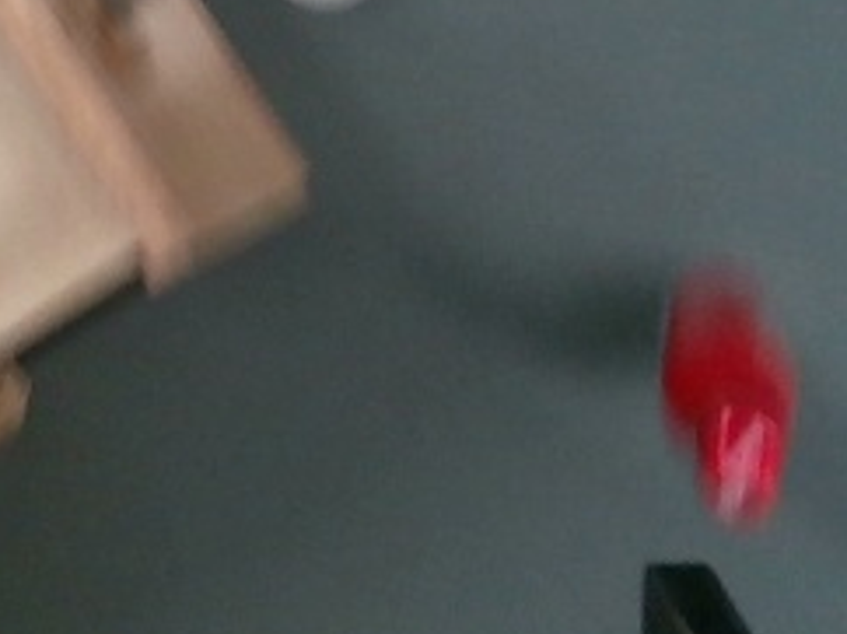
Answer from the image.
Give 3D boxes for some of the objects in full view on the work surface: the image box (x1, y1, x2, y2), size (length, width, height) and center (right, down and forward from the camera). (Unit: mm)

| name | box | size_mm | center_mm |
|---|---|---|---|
| red object | [662, 273, 798, 525] | [59, 49, 145] | [123, 25, 587] |

